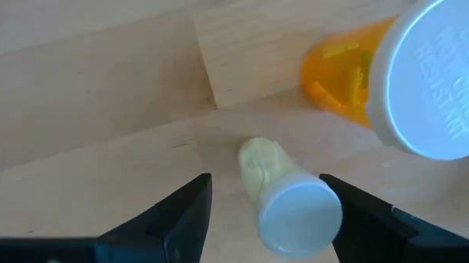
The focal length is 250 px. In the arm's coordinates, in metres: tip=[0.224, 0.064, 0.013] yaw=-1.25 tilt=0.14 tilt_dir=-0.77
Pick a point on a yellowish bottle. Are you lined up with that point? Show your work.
Yellowish bottle: pixel (286, 197)
Where the gripper would land: (269, 180)
Offset right in the image ≈ -0.003 m
Offset up in the image ≈ 0.013 m (as if seen from straight overhead; perspective puts the point's pixel below the landing spot)
Image right, in the arm's axes = (cos(yaw), sin(yaw)) = (cos(-1.25), sin(-1.25)) = (0.315, -0.949)
Image up, in the arm's axes = (-sin(yaw), cos(yaw)) = (0.949, 0.315)
Move = offset right · image right + offset up · image up = -0.003 · (0.315, -0.949) + 0.013 · (0.949, 0.315) = (0.011, 0.007) m
Target = tip + move = (0.224, 0.064) + (0.011, 0.007) = (0.235, 0.071) m
Length of the move = √(0.011² + 0.007²) = 0.013 m
Lined up (within 0.02 m)? 0.013 < 0.02, so yes
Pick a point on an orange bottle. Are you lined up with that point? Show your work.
Orange bottle: pixel (385, 77)
Where the gripper would land: (269, 180)
Offset right in the image ≈ 0.018 m
Offset up in the image ≈ 0.046 m
Image right, in the arm's axes = (cos(yaw), sin(yaw)) = (cos(-1.25), sin(-1.25)) = (0.315, -0.949)
Image up, in the arm's axes = (-sin(yaw), cos(yaw)) = (0.949, 0.315)
Move = offset right · image right + offset up · image up = 0.018 · (0.315, -0.949) + 0.046 · (0.949, 0.315) = (0.049, -0.003) m
Target = tip + move = (0.224, 0.064) + (0.049, -0.003) = (0.273, 0.061) m
Length of the move = √(0.049² + (-0.003)²) = 0.049 m
Lined up (within 0.02 m)? 0.049 ≥ 0.02, so no
